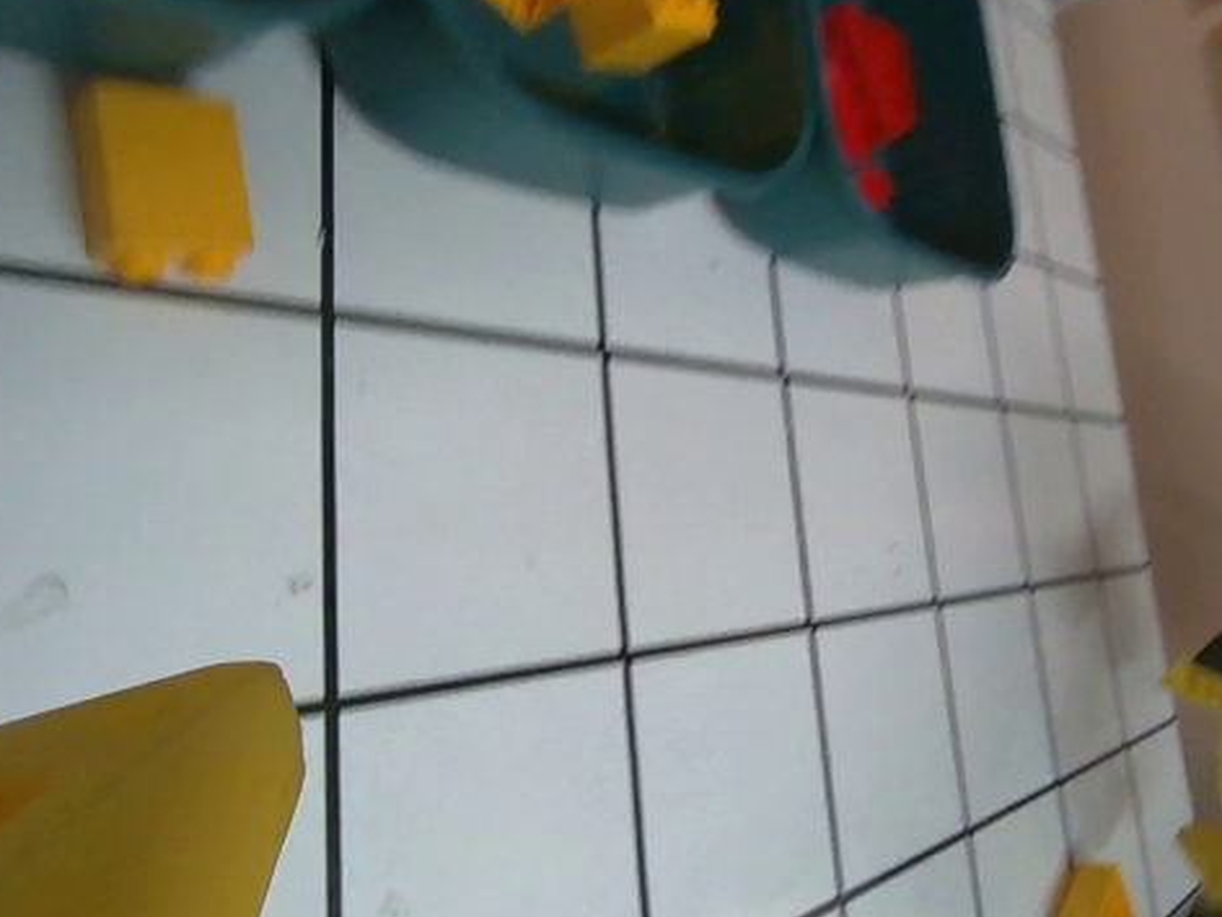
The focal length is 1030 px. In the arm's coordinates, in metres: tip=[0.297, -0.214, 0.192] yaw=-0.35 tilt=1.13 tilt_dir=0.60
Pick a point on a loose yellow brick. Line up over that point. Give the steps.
Loose yellow brick: pixel (159, 177)
Spot straight below the gripper: (36, 723)
Gap right in the image ≈ -0.006 m (as if seen from straight overhead; perspective puts the point's pixel right of the landing spot)
Gap up in the image ≈ 0.117 m
Image right, in the arm's axes = (cos(yaw), sin(yaw)) = (cos(-0.35), sin(-0.35)) = (0.939, -0.343)
Image up, in the arm's axes = (-sin(yaw), cos(yaw)) = (0.343, 0.939)
Move = gap right × image right + gap up × image up = -0.006 × (0.939, -0.343) + 0.117 × (0.343, 0.939) = (0.034, 0.112) m
New position = tip + move = (0.297, -0.214) + (0.034, 0.112) = (0.331, -0.102) m
Length of the move = √(0.034² + 0.112²) = 0.117 m
Lined up before moving (within 0.02 m)? 0.117 ≥ 0.02, so no
